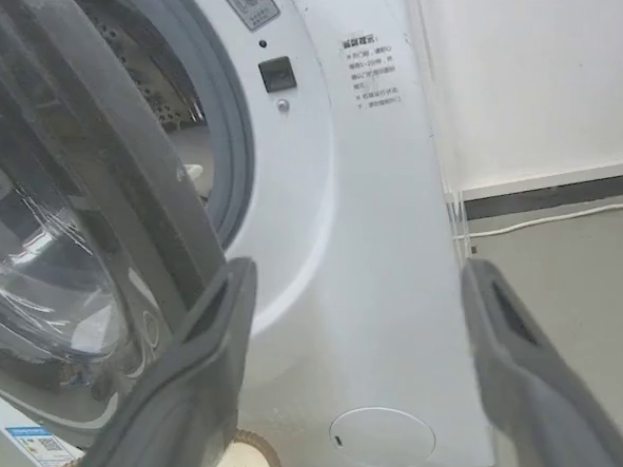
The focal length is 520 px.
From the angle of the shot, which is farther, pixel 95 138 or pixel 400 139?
pixel 400 139

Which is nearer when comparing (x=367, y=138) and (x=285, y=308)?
(x=367, y=138)

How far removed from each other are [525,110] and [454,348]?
1.837ft

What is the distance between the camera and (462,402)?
49.1cm

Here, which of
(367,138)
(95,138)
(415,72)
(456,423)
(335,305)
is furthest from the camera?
(456,423)

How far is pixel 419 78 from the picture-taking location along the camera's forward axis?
1.071 ft

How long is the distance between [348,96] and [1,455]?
0.871m

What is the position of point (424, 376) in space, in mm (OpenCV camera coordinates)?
(105, 135, 479)

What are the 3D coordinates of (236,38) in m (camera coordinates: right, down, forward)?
(-0.051, -0.132, 0.355)

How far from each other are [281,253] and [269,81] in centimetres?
14.8

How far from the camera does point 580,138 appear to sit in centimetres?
85.7

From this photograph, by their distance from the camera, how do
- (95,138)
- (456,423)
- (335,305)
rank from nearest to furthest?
(95,138), (335,305), (456,423)

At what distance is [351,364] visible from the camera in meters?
0.486

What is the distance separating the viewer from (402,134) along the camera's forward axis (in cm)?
34.7

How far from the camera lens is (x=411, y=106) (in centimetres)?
33.5

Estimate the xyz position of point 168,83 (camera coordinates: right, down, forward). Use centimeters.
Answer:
(-11.0, -11.5, 40.6)

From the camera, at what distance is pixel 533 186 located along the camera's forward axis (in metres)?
0.914

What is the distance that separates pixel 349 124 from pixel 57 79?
207mm

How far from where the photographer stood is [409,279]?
0.417 meters

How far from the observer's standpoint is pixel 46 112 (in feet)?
0.597

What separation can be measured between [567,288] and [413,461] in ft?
1.267

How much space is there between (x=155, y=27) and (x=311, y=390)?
353 mm

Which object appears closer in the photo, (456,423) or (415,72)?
(415,72)
